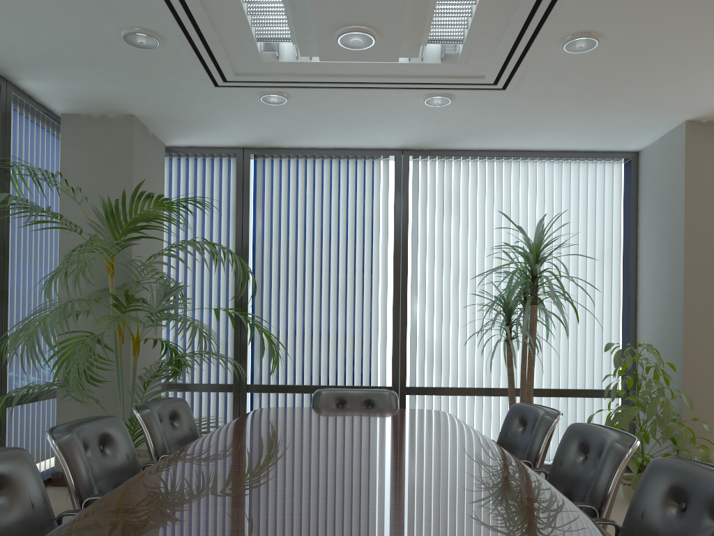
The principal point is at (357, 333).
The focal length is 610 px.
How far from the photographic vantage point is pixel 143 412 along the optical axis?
3329 millimetres

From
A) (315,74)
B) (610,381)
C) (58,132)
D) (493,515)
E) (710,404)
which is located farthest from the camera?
(610,381)

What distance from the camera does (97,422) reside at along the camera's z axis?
2829 mm

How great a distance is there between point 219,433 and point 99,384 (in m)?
2.33

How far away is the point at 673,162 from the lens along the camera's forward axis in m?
5.18

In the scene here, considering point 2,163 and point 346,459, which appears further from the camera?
point 2,163

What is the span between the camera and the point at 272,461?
245cm

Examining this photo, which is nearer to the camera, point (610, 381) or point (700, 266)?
point (700, 266)

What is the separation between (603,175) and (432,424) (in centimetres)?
369

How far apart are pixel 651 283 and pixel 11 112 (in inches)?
215

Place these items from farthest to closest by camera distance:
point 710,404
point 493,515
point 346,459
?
point 710,404, point 346,459, point 493,515

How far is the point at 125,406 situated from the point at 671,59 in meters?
4.66

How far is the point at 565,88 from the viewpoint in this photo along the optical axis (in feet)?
14.4

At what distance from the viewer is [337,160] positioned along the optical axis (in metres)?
5.95

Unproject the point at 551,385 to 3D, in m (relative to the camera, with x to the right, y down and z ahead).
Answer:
(1.89, 0.50, 5.96)

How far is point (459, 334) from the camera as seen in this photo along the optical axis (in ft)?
19.6

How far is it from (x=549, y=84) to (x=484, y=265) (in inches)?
76.6

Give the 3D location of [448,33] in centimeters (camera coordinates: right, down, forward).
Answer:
(55, -180, 370)

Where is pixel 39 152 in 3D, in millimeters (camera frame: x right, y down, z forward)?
(-2574, -1465, 4983)

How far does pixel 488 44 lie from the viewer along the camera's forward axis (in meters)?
3.74

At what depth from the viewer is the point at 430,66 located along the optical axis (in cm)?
406

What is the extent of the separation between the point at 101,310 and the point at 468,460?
3.63 metres

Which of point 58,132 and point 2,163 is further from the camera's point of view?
point 58,132
